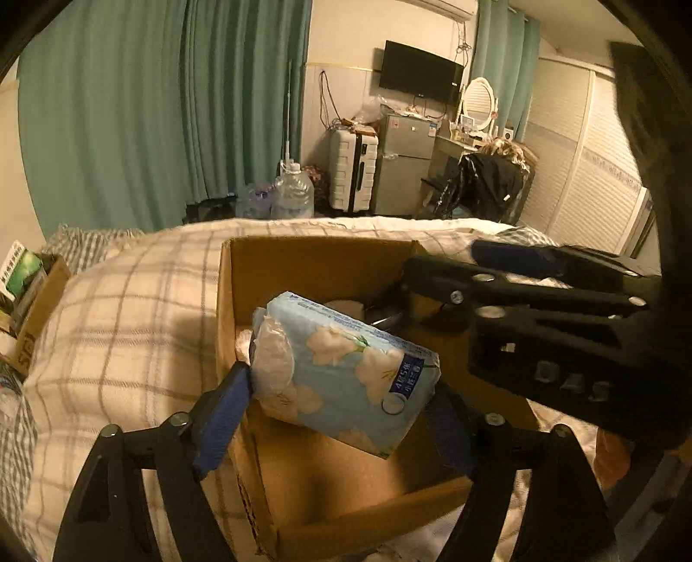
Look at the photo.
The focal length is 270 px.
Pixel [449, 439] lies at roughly 7 cm from the camera.
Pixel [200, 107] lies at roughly 143 cm from the camera.
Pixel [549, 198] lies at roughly 179 cm from the camera.
